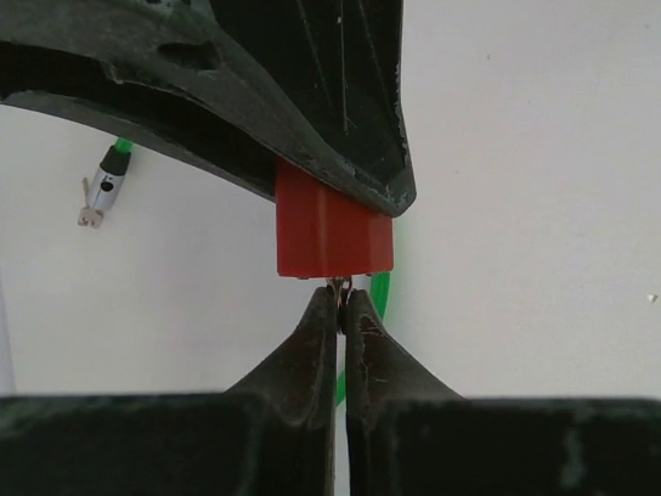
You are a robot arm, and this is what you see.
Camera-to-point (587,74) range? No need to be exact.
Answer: 262 millimeters
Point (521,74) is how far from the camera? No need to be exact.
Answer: 279 millimeters
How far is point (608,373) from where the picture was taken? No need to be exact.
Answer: 270 millimeters
